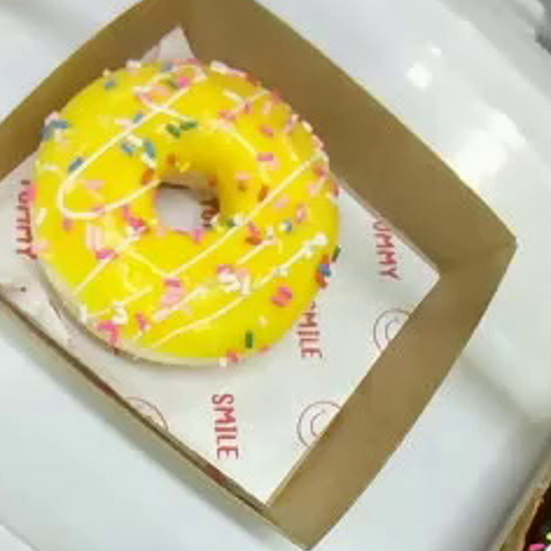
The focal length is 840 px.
[request] gripper aperture needed for the donut at column 208, row 293 in cm? Just the number.
[reply] 8.9
[request] What is the distance between the camera and the donut at column 208, row 293 in cm? Just the number.
[reply] 23.0
